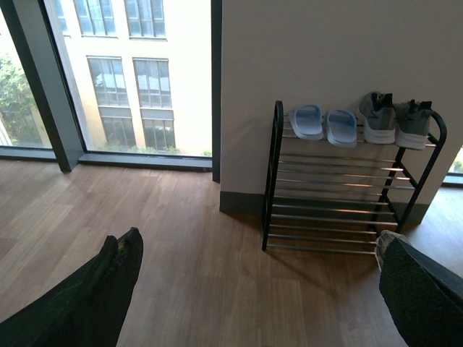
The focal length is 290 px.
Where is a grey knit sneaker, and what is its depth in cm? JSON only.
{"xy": [375, 112], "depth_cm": 84.2}
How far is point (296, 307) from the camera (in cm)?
88.1
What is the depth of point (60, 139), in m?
1.445
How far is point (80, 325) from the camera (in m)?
0.066
